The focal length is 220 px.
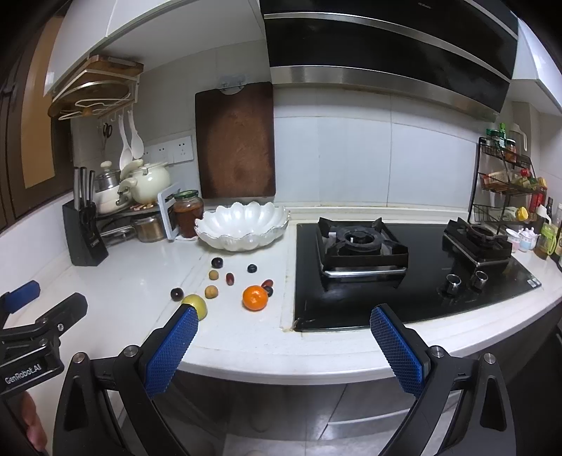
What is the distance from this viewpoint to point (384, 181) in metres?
0.685

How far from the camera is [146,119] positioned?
0.617m

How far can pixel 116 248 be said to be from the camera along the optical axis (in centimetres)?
62.2

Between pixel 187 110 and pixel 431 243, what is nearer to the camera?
pixel 431 243

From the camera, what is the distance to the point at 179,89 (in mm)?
569

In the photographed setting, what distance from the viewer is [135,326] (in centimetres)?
32.1

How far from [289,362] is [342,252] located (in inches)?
10.99

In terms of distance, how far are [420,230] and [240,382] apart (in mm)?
677

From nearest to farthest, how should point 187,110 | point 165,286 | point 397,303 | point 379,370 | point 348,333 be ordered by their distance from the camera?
1. point 379,370
2. point 348,333
3. point 397,303
4. point 165,286
5. point 187,110

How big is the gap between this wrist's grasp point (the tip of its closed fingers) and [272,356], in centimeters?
20.4

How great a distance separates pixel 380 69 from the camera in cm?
41.7

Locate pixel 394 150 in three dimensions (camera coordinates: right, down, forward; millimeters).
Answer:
(382, -313, 631)

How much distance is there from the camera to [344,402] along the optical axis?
0.341 metres

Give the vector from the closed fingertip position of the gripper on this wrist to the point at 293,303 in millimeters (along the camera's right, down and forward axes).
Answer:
(16, 79, 258)

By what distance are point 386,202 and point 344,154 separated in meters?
0.236

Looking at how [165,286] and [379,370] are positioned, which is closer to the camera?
[379,370]

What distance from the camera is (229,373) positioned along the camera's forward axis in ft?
0.871

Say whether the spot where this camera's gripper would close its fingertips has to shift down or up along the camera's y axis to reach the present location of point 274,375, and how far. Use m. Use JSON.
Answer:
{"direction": "down", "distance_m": 0.151}

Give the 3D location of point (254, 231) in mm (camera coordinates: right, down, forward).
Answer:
(-91, -30, 670)

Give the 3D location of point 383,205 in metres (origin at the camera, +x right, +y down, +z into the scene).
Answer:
(0.361, -0.131, 0.725)

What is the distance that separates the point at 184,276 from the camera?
471 mm

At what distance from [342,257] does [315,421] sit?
1.420 ft

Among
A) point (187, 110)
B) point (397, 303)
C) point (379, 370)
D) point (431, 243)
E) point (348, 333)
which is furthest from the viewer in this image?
point (187, 110)

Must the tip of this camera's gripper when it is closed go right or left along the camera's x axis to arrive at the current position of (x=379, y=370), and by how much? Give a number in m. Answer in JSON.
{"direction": "right", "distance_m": 0.135}

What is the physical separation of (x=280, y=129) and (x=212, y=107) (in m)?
0.240

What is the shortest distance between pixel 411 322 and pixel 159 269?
1.912 ft

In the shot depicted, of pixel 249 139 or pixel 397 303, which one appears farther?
pixel 249 139
